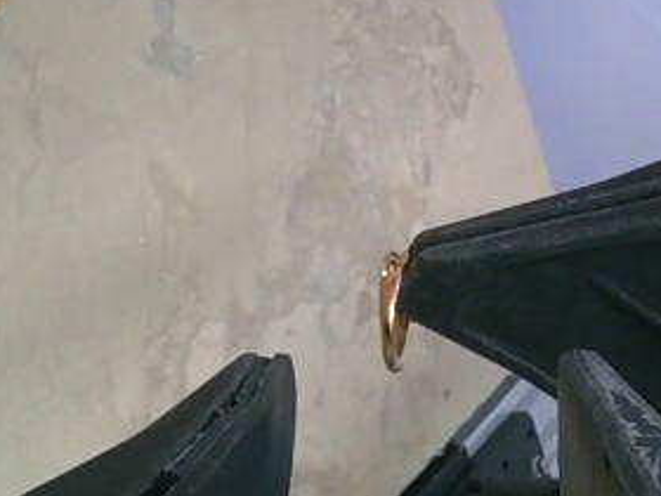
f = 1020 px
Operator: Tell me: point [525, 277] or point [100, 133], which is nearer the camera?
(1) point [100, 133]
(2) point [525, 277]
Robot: (2) point [525, 277]
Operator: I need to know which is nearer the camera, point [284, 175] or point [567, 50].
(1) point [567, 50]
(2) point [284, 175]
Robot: (2) point [284, 175]
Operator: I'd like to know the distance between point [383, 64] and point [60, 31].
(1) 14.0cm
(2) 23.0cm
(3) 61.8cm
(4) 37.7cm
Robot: (2) 23.0cm
